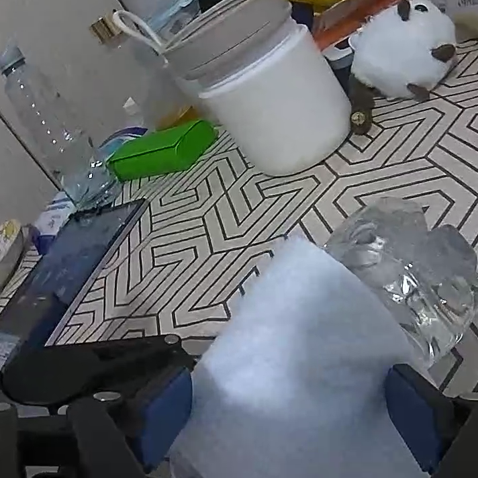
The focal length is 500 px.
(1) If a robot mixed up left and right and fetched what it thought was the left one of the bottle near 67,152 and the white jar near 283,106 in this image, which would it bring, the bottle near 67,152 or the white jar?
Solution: The white jar
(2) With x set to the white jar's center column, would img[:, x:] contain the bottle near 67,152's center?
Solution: No
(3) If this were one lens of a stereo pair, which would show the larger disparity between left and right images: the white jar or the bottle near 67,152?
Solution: The white jar
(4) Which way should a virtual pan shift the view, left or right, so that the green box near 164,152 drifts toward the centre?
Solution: Left
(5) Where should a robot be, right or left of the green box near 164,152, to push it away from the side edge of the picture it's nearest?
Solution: Left
